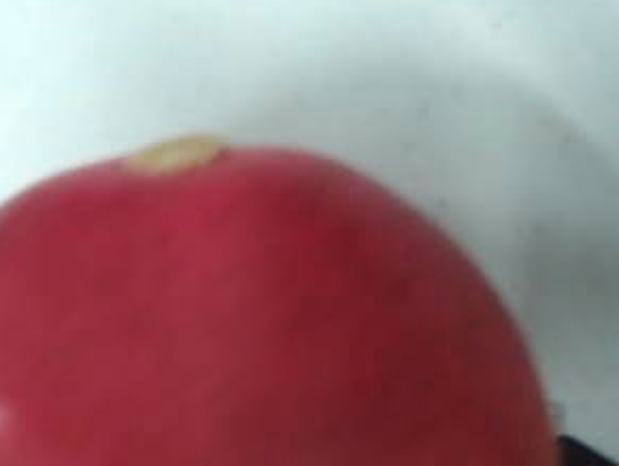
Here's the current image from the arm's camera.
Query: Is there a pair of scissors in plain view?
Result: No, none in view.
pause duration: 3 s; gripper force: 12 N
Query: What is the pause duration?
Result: The pause duration is 3 s.
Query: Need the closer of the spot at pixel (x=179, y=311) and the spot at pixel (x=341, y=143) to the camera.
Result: The spot at pixel (x=179, y=311)
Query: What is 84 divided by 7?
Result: 84 divided by 7 is 12.
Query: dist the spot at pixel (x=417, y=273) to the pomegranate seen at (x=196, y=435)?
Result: 1.1 inches
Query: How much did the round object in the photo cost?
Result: I can't tell its price from the photo.
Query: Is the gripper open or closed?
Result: Can't tell from this view.
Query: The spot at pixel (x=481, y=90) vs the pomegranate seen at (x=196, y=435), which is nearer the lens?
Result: The pomegranate seen at (x=196, y=435)
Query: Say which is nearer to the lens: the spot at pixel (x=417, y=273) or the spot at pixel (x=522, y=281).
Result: The spot at pixel (x=417, y=273)
